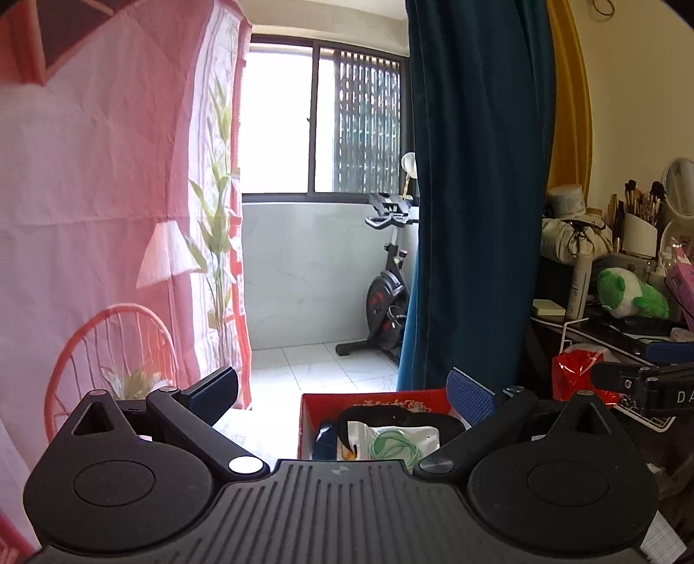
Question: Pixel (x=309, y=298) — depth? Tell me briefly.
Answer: From the lens, pixel (x=309, y=298) is about 2281 millimetres away.

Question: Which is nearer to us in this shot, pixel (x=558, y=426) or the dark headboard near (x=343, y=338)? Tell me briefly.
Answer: No dark headboard in view, so I can't say.

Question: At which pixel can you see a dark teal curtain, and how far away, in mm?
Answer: (x=477, y=195), 592 millimetres

